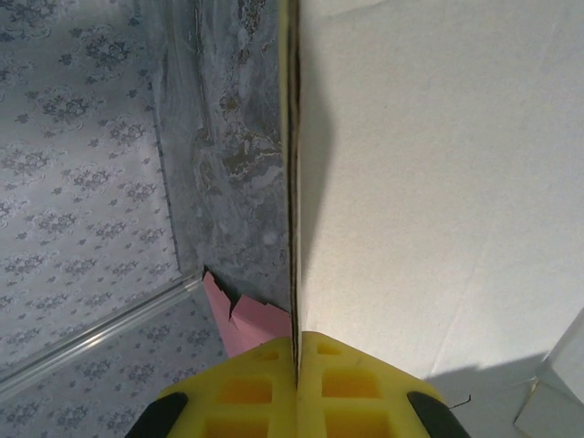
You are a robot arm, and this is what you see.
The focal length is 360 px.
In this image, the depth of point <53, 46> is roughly 38.5 cm.
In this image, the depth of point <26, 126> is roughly 41.9 cm.
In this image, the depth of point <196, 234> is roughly 56.6 cm.
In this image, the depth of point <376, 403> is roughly 6.0 cm.
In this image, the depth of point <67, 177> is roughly 49.4 cm.
